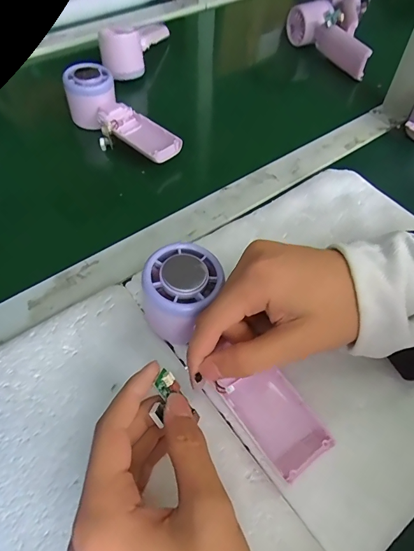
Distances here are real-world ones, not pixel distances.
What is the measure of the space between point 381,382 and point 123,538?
0.668 ft

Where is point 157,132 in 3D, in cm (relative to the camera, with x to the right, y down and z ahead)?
(-5.6, -16.0, 43.0)

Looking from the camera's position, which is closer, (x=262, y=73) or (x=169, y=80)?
(x=169, y=80)

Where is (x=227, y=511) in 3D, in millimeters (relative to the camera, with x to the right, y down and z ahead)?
(9, 106, 173)

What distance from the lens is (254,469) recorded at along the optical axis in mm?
240

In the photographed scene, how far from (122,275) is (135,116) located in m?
0.219

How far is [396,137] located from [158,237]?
33.3cm

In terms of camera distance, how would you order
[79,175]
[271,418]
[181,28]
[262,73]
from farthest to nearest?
[262,73], [181,28], [79,175], [271,418]

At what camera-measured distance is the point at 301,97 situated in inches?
25.92

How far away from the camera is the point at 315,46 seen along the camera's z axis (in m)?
0.588

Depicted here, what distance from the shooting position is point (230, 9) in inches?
29.19

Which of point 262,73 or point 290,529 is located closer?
point 290,529

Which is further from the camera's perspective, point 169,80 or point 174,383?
point 169,80

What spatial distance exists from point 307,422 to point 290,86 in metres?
0.604

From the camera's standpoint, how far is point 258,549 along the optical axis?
0.699 ft

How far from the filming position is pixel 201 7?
2.239ft

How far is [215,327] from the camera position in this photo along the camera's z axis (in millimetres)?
232

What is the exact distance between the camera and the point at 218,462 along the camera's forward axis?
24.0cm

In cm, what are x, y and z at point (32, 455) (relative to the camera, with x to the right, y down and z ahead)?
(-10.9, 11.3, 24.1)

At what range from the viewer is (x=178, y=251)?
0.889 feet

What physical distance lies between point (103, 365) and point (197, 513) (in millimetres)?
136

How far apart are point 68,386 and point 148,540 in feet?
0.445

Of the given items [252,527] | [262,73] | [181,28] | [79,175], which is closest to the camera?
[252,527]
